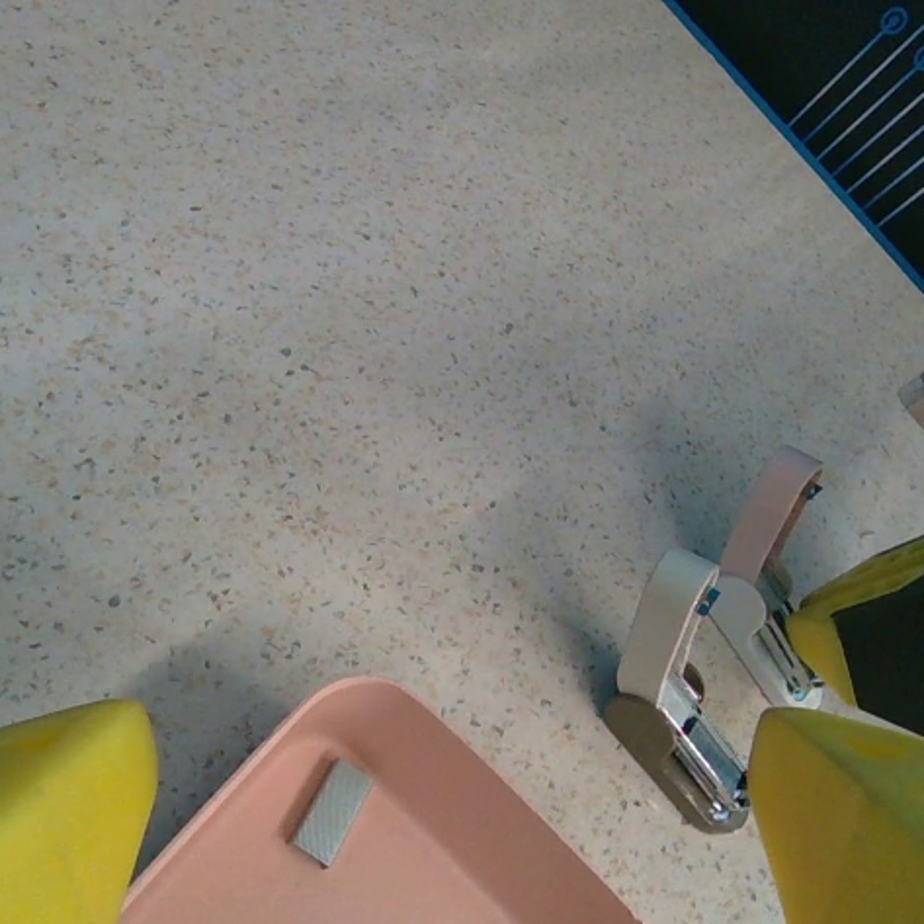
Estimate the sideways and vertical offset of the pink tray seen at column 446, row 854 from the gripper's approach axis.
left by 0.1 cm; down by 12.7 cm

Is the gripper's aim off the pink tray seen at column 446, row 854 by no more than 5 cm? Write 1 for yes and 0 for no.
0

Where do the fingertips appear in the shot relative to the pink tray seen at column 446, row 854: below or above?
above

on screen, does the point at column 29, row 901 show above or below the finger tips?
below

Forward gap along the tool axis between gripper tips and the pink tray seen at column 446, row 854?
7.7 cm

